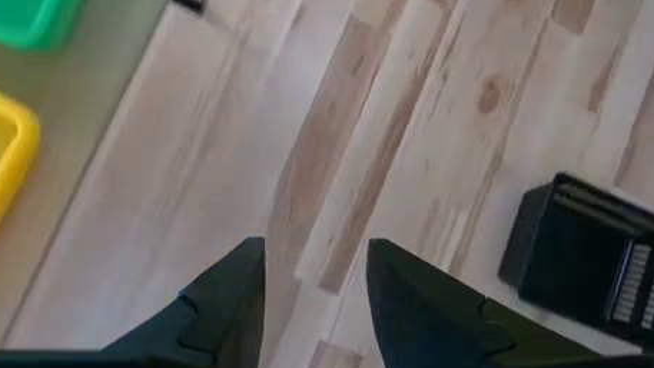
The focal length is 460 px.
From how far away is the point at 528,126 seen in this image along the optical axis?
1.522ft

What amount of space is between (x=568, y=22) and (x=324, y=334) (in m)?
0.386

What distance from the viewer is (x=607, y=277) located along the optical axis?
48.2 cm

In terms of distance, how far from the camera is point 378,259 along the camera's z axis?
98 millimetres

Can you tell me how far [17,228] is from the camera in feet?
0.687

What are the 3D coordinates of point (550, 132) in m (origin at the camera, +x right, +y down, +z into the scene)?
(0.216, -0.050, 0.471)

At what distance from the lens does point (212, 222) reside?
14.87 inches

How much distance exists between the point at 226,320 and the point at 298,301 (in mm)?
341

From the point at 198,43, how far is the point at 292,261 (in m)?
0.200

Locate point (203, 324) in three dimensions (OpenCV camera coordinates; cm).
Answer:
(-1.7, 2.0, 6.4)

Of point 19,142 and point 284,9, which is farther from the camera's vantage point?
point 284,9

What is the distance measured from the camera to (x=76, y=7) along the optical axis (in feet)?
0.702

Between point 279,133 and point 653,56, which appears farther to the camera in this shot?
point 653,56

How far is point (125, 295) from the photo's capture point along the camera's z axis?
14.04 inches

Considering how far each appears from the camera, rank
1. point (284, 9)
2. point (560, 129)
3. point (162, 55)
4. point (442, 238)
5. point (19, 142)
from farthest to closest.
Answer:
point (560, 129), point (442, 238), point (284, 9), point (162, 55), point (19, 142)

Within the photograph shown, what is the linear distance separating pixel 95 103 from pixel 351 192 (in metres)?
0.240

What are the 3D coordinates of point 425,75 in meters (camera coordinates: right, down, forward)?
(0.090, -0.100, 0.436)

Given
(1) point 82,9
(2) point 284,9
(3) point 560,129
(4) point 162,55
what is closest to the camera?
(1) point 82,9

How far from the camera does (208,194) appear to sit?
1.238ft

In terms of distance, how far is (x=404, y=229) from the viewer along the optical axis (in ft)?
1.396

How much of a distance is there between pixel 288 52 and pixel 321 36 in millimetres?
34

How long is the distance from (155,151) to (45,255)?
162 mm

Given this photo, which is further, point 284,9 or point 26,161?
point 284,9
